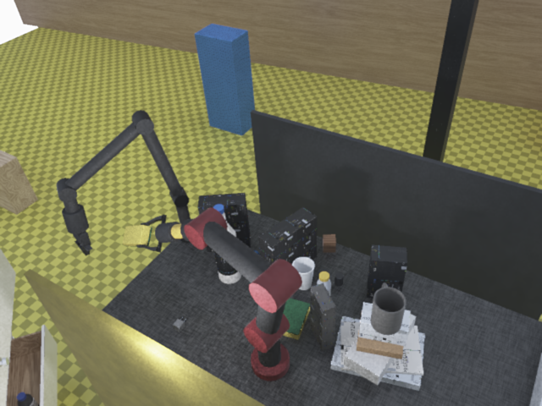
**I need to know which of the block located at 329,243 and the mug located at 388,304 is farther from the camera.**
block

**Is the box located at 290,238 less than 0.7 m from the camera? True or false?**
false

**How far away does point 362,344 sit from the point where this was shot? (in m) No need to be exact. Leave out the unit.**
1.3

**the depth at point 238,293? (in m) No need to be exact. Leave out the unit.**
1.5

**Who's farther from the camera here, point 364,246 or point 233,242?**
point 364,246

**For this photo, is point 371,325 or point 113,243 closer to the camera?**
point 371,325

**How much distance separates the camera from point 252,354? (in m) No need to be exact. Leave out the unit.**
1.3

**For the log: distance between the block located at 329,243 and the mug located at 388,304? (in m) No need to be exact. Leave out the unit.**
0.4

